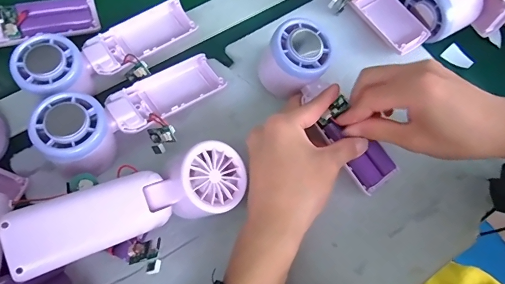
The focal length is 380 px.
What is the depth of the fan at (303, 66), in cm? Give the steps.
Edge pixels: (272, 35), (395, 171)
Real span ≈ 16.7 cm
Span in the image = √((395 - 272)² + (171 - 35)²) = 183 px
Distance = focal length × real span / span in the image = 380 × 16.7 / 183 = 34.7 cm
